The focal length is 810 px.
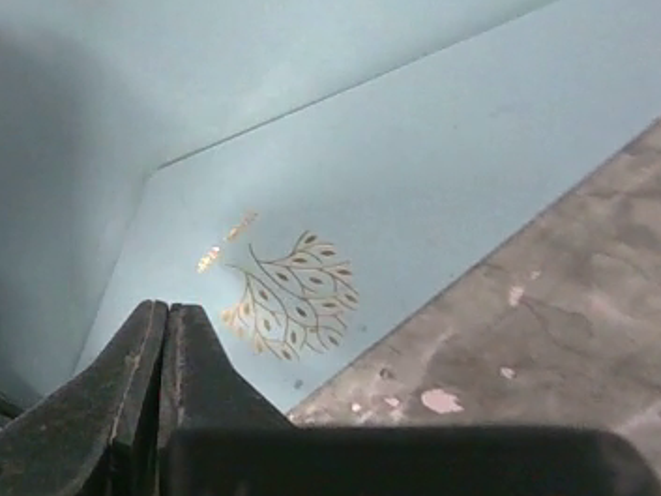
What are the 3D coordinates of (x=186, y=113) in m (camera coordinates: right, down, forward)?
(-0.031, -0.029, 0.169)

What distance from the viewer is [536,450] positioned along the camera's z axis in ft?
0.12

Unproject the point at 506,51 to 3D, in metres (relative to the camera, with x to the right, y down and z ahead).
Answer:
(0.033, -0.038, 0.161)

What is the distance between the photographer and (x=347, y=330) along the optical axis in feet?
0.59

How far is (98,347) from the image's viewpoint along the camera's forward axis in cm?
18.7

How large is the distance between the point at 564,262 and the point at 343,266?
0.04 m

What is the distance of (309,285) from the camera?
178 mm

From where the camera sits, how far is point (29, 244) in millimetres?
181

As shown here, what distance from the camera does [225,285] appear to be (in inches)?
7.07

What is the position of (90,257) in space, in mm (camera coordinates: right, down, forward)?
(-55, 2, 180)

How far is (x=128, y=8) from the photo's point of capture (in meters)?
0.16

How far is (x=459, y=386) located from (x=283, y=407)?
3.9cm

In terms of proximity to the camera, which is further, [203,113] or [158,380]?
[203,113]

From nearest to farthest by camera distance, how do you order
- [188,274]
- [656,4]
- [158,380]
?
[158,380] < [656,4] < [188,274]

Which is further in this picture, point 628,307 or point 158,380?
point 628,307

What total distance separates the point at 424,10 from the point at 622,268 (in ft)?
0.21

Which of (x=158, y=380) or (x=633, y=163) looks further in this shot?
(x=633, y=163)

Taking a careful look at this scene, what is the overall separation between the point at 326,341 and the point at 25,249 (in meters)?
0.07

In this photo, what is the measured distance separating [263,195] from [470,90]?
4.7 cm

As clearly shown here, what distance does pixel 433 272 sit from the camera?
0.17 metres

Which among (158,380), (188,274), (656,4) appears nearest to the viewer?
(158,380)

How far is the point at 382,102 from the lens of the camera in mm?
165

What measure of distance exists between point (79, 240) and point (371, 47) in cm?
7.7
